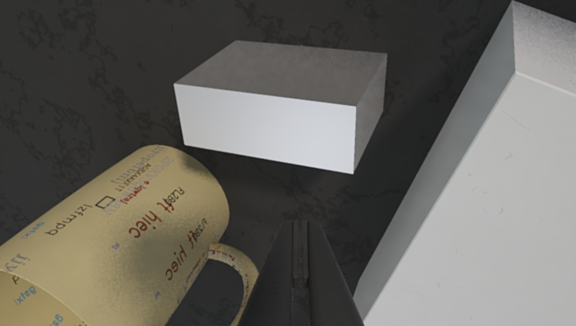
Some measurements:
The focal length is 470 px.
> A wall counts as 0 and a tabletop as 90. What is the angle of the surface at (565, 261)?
About 90 degrees.
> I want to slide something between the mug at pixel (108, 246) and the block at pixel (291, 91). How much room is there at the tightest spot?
About 56 mm.
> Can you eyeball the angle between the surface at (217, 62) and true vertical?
About 0 degrees.
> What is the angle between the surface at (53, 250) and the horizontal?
About 89 degrees.
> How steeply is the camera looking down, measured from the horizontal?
About 51 degrees.
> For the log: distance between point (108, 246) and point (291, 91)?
About 115 mm.
